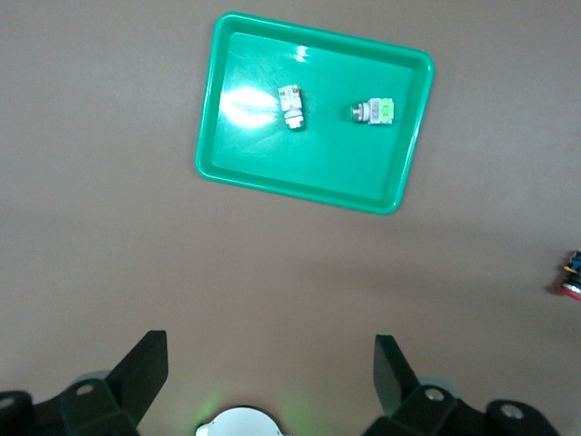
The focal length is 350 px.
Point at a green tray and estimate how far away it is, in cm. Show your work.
Position in the image: (327, 163)
Edge pixels: (205, 92), (416, 136)
Size in pixels = sqrt((416 - 205)**2 + (136 - 92)**2) = 216 px
Actual size ~ 33.5 cm
Distance from the camera = focal length * actual size / size in pixels = 350 * 33.5 / 216 = 54.3 cm
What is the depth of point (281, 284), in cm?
62.1
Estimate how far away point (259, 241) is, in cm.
60.6
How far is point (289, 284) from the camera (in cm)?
62.1
